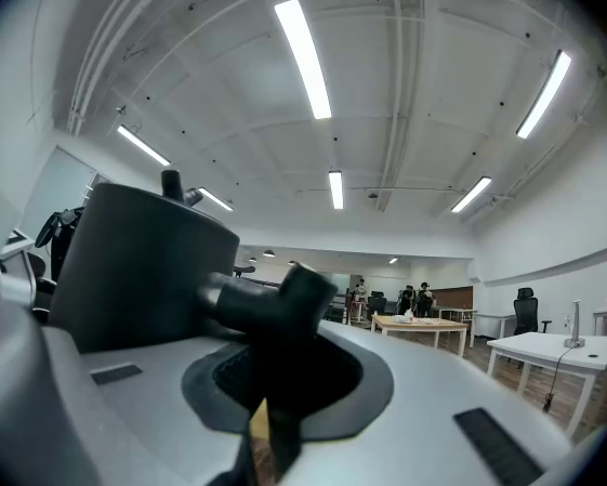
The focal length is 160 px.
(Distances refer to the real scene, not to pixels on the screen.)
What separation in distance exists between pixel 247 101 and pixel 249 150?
1.22m

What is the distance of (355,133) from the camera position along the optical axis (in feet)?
8.12

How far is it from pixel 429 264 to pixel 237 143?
707.3 cm

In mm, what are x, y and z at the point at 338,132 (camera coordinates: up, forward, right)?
(1922, 2537, 631)

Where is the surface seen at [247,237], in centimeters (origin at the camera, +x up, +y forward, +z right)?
(18.6, 544.9, -193.8)

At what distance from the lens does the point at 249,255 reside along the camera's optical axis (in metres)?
6.44

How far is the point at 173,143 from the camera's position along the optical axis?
2890 mm

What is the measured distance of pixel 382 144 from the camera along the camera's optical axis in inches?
100.78

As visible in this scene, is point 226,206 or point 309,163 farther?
point 226,206

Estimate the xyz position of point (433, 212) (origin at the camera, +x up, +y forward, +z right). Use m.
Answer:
(0.806, 3.857, 3.553)

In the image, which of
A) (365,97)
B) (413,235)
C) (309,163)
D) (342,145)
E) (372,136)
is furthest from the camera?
(413,235)

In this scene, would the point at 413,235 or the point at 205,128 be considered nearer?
the point at 205,128

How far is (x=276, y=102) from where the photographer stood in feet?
6.97

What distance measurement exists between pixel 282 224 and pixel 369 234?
260.5 centimetres

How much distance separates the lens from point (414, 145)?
2.26 metres

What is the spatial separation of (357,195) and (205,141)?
12.948 ft

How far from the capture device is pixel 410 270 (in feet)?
17.89

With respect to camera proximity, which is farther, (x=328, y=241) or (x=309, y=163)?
(x=328, y=241)

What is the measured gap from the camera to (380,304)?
385.8 centimetres

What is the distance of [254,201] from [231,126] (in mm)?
3084

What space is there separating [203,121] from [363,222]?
177.73 inches

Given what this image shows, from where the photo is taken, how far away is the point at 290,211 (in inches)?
203.85

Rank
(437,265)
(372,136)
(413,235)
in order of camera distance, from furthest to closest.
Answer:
1. (437,265)
2. (413,235)
3. (372,136)
